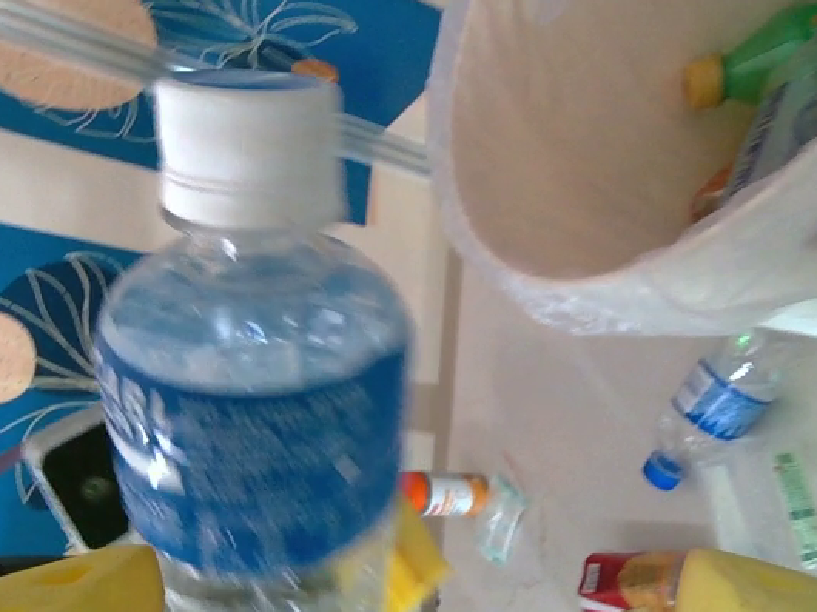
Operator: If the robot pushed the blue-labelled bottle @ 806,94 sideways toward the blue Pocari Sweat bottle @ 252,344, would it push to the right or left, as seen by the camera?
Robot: left
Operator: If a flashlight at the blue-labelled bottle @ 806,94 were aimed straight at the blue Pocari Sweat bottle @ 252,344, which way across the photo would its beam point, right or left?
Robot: left
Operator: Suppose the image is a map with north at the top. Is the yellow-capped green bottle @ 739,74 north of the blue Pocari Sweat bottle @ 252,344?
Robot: yes
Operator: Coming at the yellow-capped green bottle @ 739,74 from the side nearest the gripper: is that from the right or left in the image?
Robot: left
